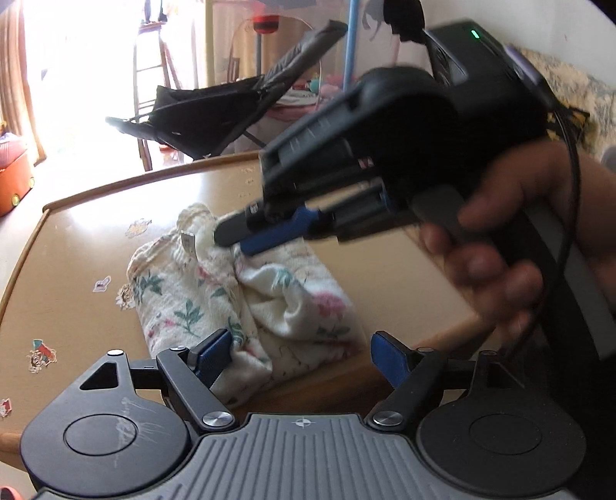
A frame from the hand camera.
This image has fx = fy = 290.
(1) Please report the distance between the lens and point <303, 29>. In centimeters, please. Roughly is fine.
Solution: ~174 cm.
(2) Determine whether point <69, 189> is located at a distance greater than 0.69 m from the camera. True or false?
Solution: True.
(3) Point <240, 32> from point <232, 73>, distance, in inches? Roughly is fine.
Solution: ~15 in.
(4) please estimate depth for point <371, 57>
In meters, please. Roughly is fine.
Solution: ~1.19 m.
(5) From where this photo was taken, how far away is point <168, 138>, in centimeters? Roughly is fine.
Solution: ~74 cm.
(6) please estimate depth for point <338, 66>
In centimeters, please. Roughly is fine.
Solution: ~123 cm.
